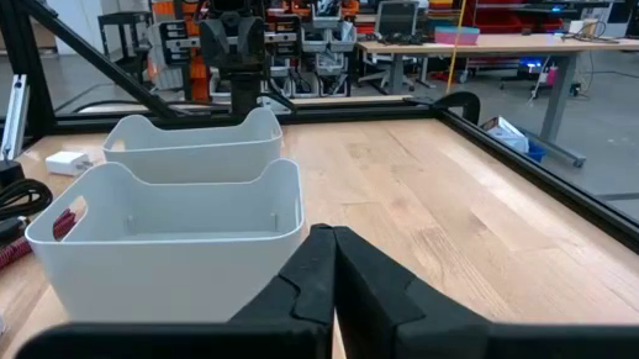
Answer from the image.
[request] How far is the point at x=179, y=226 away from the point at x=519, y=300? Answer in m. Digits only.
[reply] 0.308
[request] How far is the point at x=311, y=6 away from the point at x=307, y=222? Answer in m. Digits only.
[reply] 1.873
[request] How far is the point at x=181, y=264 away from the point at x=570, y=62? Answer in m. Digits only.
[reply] 2.933
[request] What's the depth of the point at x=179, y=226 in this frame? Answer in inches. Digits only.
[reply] 15.4
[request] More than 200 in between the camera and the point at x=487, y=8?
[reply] no
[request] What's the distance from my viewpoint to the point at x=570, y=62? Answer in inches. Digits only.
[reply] 100.6
